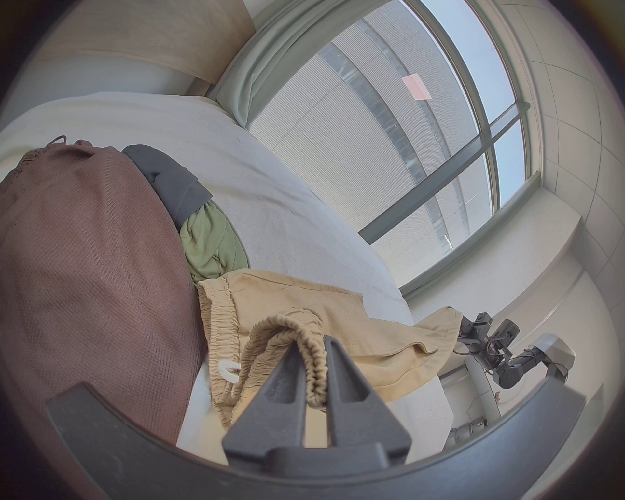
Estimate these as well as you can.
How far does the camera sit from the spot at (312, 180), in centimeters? Approximately 117.3 centimeters
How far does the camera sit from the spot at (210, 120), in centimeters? Approximately 46.6 centimeters
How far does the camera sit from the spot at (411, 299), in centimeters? Approximately 185.4 centimeters
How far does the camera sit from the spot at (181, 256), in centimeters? Approximately 15.3 centimeters
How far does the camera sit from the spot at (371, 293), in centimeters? Approximately 67.5 centimeters
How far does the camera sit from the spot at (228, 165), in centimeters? Approximately 38.7 centimeters
